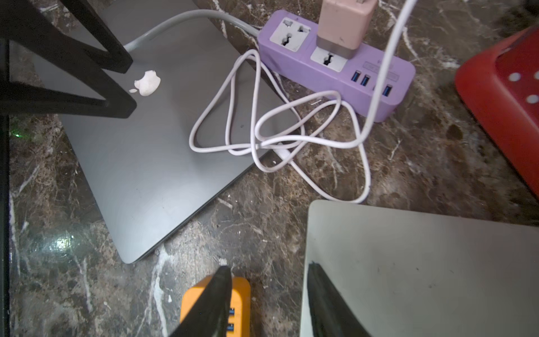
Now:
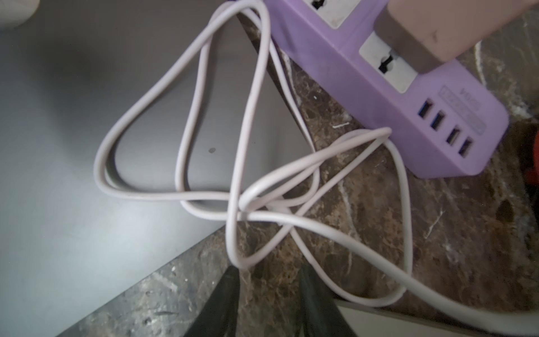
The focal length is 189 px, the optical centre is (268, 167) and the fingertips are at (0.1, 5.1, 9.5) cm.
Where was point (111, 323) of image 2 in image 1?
[200, 227]
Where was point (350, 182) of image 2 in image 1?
[327, 133]
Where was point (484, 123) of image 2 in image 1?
[397, 74]
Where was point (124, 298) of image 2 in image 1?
[205, 213]
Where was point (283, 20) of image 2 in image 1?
[270, 56]
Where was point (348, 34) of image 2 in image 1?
[303, 52]
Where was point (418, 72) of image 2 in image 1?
[347, 58]
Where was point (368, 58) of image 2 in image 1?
[316, 60]
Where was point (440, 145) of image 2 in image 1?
[369, 93]
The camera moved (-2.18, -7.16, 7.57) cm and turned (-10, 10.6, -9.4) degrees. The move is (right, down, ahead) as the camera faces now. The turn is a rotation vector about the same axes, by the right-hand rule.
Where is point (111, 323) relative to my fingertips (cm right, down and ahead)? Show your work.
Same point in image 1: (200, 227)
Lens distortion: small
Corrected for the turn = (200, 227) rotated by (10, -10.6, 9.4) degrees = (154, 181)
Parallax in y = 181 − 323 = -142 px
Pixels from centre = 181 − 167 = 14 px
Depth = (focal length × move down − pixels from centre × move ahead) / parallax = (189 × (-7.16) − 14 × 7.57) / (-142) = (-1353.24 − 105.98) / (-142) = -1459.22 / (-142) = 10.3 cm
Right of the camera ≈ -8.6 cm
Down from the camera ≈ 8.0 cm
Offset = (right, down, depth) − fingertips = (-8.6, 8.0, 10.3) − (0.1, 5.1, 9.5) = (-8.7, 2.9, 0.8) cm
Between the fingers? no
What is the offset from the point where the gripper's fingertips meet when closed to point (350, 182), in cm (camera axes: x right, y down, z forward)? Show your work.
Same point in image 1: (327, 133)
Lens distortion: small
Corrected for the turn = (327, 133) rotated by (10, -10.6, 9.4) degrees = (299, 107)
Parallax in y = 107 − 182 = -75 px
Pixels from centre = 107 − 167 = -60 px
Depth = (focal length × move down − pixels from centre × move ahead) / parallax = (189 × (-7.16) − (-60) × 7.57) / (-75) = (-1353.24 − (-454.2)) / (-75) = -899.04 / (-75) = 12.0 cm
Right of the camera = (x − centre x) × depth / focal length = (350 − 268) × 12.0 / 189 = 5.2 cm
Down from the camera = (y − centre y) × depth / focal length = (182 − 167) × 12.0 / 189 = 1.0 cm
Offset = (right, down, depth) − fingertips = (5.2, 1.0, 12.0) − (0.1, 5.1, 9.5) = (5.1, -4.1, 2.5) cm
Between the fingers? no
